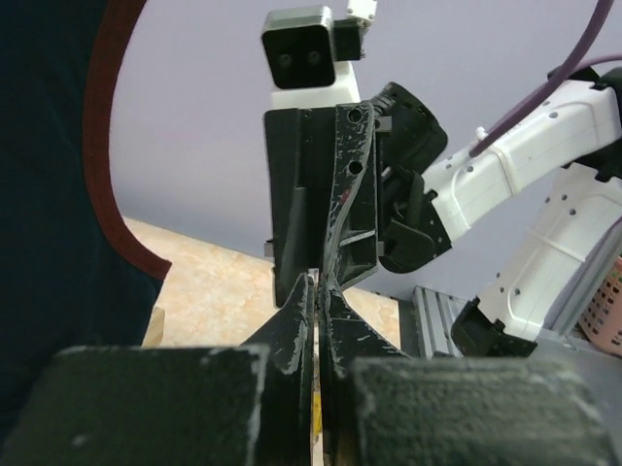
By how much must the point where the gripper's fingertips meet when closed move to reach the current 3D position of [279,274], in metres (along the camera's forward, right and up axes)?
(0.030, -0.018, 0.000)

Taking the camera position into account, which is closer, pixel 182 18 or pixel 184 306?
pixel 184 306

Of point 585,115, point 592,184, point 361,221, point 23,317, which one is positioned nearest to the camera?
point 361,221

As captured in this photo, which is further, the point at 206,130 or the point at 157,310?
the point at 206,130

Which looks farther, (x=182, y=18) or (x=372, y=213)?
(x=182, y=18)

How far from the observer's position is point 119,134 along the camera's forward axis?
2.603 feet

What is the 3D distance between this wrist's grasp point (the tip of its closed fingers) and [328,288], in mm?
26

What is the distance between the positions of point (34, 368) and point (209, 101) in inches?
22.91

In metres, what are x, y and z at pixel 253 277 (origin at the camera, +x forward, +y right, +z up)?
(0.686, -0.113, -0.078)

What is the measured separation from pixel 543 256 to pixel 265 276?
45.2 centimetres

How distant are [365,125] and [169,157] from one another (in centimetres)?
68.0

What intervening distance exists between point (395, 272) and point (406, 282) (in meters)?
0.491

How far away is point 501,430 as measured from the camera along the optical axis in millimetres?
30

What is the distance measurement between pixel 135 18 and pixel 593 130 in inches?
14.57

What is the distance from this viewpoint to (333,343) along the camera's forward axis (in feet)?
0.265

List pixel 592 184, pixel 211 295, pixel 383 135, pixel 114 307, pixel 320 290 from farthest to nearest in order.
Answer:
pixel 211 295 → pixel 592 184 → pixel 114 307 → pixel 383 135 → pixel 320 290

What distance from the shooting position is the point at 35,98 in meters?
0.210

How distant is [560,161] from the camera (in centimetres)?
34.3

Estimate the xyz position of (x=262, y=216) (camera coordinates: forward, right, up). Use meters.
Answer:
(0.806, -0.112, 0.035)

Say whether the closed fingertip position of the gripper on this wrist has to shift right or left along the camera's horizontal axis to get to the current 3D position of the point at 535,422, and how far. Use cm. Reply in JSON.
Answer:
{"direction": "right", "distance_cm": 1.7}

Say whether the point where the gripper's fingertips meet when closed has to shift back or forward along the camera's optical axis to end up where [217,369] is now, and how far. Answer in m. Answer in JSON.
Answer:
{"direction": "back", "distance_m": 0.116}

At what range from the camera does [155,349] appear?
0.035 m

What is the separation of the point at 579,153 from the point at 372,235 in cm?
25.4

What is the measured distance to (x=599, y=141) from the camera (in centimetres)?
33.6

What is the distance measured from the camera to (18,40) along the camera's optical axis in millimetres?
196

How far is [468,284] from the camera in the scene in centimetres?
78.8

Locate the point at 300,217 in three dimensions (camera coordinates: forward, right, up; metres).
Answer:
(0.205, -0.008, 0.008)
